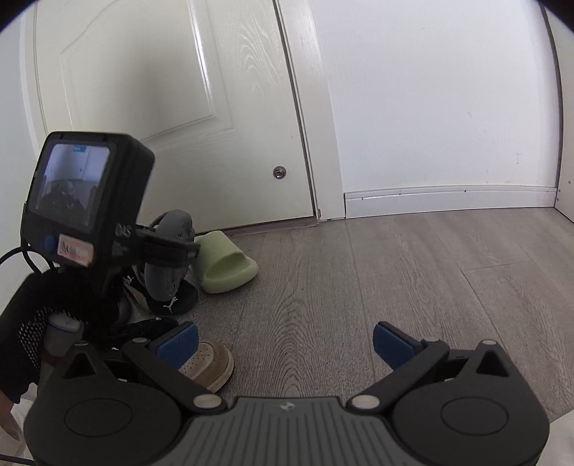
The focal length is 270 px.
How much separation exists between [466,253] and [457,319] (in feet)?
0.610

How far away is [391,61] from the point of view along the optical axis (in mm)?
427

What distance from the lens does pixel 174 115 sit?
0.519 metres

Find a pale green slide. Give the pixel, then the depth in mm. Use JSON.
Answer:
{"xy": [226, 264], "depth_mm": 488}

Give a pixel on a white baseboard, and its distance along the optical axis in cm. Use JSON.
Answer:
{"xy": [448, 200], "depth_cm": 58.1}

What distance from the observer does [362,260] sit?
492 millimetres

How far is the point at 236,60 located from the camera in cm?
44.7

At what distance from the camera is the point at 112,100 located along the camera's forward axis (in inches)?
19.00

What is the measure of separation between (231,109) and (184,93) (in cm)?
12.5

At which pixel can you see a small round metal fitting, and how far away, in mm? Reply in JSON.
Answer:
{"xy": [280, 172], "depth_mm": 591}

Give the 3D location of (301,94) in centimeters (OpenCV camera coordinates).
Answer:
(2.5, -34.2, 48.4)

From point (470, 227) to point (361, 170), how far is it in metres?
0.293

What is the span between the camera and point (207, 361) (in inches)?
11.67

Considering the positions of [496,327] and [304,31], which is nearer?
[496,327]

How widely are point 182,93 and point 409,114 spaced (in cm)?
51.3

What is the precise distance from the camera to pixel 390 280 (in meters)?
0.429

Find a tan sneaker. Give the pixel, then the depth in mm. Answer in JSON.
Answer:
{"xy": [208, 365], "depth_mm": 293}

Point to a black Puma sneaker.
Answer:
(172, 304)

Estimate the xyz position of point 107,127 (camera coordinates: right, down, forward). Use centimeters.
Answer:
(-48.6, -34.8, 52.6)

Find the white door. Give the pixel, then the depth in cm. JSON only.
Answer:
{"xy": [144, 108], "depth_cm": 50.4}

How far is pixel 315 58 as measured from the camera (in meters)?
0.435

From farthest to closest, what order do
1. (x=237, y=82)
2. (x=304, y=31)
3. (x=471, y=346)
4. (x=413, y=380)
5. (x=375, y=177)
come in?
(x=375, y=177) → (x=237, y=82) → (x=304, y=31) → (x=471, y=346) → (x=413, y=380)

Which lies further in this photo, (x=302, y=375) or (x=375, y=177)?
(x=375, y=177)
